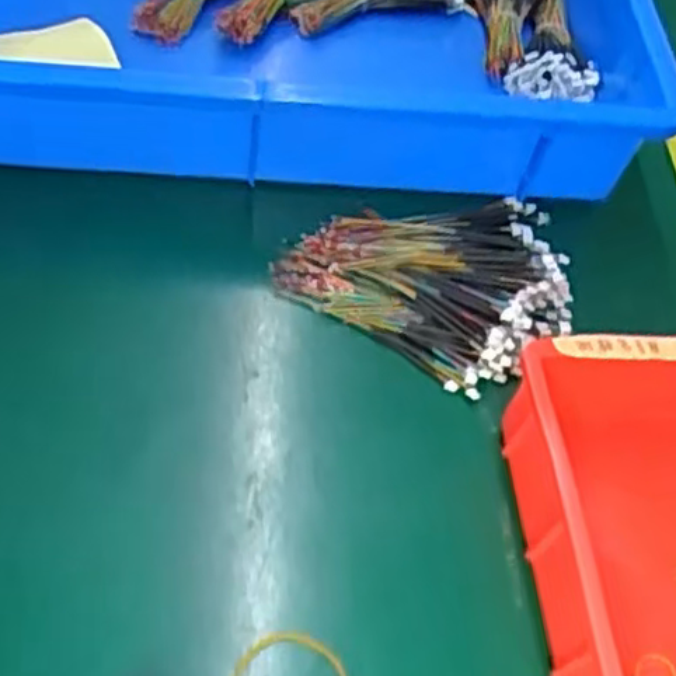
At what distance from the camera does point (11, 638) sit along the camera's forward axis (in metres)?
0.358

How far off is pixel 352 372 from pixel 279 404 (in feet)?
0.132

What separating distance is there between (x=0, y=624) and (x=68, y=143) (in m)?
0.240

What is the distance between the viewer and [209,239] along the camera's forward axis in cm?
49.4

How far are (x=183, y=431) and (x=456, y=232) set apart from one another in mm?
183

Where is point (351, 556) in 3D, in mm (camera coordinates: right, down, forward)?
(5, 91, 398)

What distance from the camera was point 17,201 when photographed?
1.591 ft

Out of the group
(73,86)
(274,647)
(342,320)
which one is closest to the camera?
(274,647)

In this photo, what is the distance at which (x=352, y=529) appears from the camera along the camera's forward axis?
405mm

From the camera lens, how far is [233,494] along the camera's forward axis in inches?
16.10

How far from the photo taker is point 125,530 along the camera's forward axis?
39.2 centimetres

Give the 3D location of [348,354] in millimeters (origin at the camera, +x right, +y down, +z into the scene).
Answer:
(5, 8, 460)

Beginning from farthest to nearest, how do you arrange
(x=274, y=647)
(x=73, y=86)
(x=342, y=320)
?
(x=342, y=320)
(x=73, y=86)
(x=274, y=647)

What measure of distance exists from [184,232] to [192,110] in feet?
0.244

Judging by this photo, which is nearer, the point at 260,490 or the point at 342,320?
the point at 260,490

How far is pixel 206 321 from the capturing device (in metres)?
0.460

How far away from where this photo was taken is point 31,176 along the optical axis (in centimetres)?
48.9

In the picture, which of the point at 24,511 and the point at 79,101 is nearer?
the point at 24,511

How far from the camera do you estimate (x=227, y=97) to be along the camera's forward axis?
1.450ft

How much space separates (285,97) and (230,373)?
0.450ft

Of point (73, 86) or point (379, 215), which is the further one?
point (379, 215)

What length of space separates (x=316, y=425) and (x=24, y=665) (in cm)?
15.7

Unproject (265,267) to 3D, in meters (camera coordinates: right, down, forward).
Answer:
(-0.038, -0.037, 0.484)
